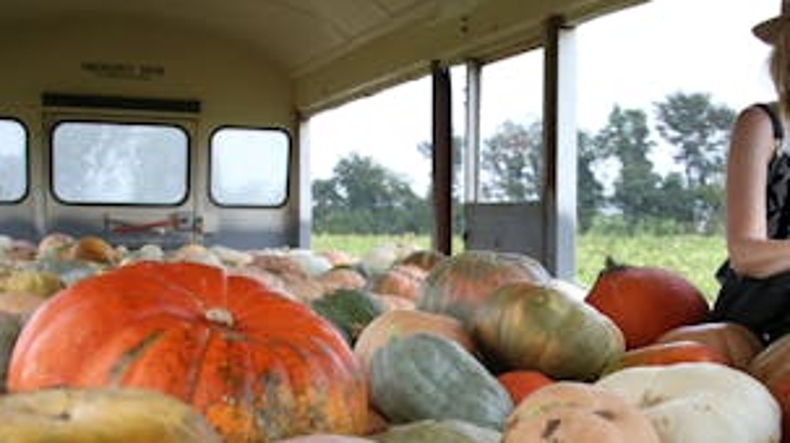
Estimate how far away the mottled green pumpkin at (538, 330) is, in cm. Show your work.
Endpoints: (471, 318), (625, 346)
True size ≈ 32.5 cm
Size in the image = √((625 - 471)² + (346 - 318)²) = 157 px
Focal length ≈ 1080 px
Distance = focal length · true size / size in the image = 1080 · 32.5 / 157 = 223.6 cm
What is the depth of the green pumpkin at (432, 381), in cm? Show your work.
Endpoints: (369, 393), (514, 404)
True size ≈ 25.1 cm
Size in the image = √((514 - 369)² + (404 - 393)²) = 145 px
Distance = focal length · true size / size in the image = 1080 · 25.1 / 145 = 187.0 cm
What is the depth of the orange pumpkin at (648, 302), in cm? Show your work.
Endpoints: (587, 302), (708, 302)
True size ≈ 31.3 cm
Size in the image = 708 - 587 = 121 px
Distance = focal length · true size / size in the image = 1080 · 31.3 / 121 = 279.4 cm
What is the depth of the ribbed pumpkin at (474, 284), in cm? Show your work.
Endpoints: (421, 309), (526, 255)
True size ≈ 29.3 cm
Size in the image = √((526 - 421)² + (309 - 255)²) = 118 px
Distance = focal length · true size / size in the image = 1080 · 29.3 / 118 = 268.2 cm
